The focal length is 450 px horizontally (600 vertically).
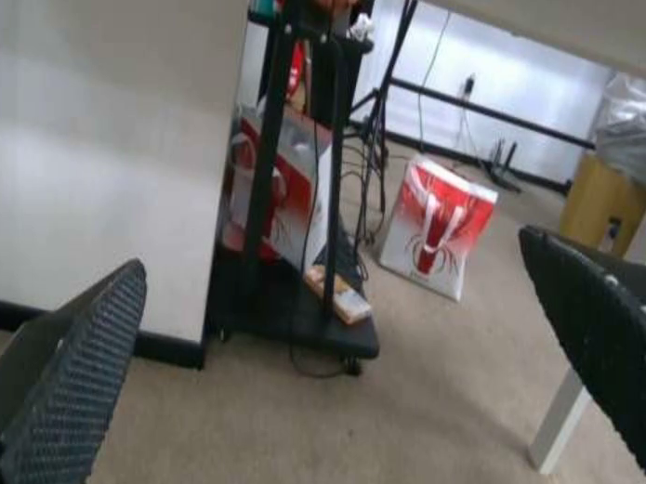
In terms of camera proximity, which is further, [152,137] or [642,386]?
[152,137]

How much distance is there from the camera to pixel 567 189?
3.215 meters

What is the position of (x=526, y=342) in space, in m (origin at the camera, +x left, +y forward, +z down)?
(-0.638, 1.467, 0.236)

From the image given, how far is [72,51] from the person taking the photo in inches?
27.64

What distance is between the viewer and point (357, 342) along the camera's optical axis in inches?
41.60

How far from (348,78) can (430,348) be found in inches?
25.17

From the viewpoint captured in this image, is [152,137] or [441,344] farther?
[441,344]

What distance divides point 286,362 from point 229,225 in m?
0.318

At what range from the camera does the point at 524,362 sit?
1368 millimetres

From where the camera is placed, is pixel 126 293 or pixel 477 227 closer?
pixel 126 293

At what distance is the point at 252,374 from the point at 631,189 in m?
1.673

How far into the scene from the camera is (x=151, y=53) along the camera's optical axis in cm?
72.1

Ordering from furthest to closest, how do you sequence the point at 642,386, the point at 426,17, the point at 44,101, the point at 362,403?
the point at 426,17 → the point at 362,403 → the point at 44,101 → the point at 642,386

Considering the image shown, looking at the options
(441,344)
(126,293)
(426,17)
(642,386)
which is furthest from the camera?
(426,17)

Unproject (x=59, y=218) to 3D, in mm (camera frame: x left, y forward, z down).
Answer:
(489, 796, -32)

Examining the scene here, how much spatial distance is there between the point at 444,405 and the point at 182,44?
844mm

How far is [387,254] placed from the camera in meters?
1.538

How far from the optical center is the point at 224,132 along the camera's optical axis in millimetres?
785

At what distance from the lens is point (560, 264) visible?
101 millimetres

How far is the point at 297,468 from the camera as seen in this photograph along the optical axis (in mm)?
841

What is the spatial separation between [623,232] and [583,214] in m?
0.151

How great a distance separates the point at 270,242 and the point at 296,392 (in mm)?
310

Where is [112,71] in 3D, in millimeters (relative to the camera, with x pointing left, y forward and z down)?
(354, 721, -215)
